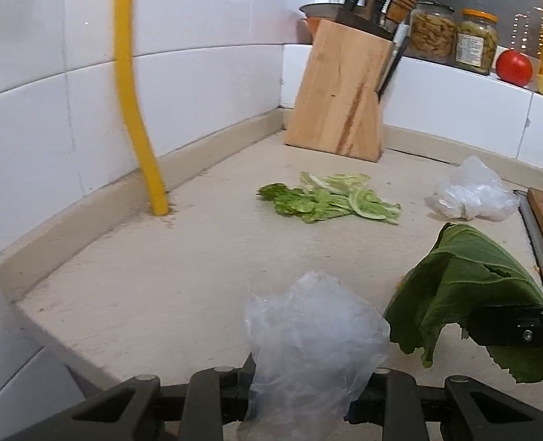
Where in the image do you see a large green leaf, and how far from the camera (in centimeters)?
(463, 281), 15.0 centimeters

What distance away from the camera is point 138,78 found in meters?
0.352

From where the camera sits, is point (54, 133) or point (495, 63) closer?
point (54, 133)

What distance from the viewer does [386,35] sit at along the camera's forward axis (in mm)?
445

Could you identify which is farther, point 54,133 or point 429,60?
point 429,60

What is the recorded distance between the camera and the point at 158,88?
0.386 meters

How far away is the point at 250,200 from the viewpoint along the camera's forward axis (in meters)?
0.408

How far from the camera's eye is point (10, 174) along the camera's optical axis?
24.4 centimetres

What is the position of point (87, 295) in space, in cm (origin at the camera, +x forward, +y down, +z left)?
(26.3, 5.7, 15.3)

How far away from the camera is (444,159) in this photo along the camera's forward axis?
565 mm

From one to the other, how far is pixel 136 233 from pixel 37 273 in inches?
4.32

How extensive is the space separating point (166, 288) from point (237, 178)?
8.79 inches

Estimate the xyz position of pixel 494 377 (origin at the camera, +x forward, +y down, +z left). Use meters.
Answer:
(0.193, 0.103, -0.151)

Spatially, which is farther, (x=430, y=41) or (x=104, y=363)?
(x=430, y=41)

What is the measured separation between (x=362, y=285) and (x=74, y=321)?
23.0cm

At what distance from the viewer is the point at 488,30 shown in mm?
473

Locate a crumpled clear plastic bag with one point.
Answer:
(312,335)

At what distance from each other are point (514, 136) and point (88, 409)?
0.655 meters

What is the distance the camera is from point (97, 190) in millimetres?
342
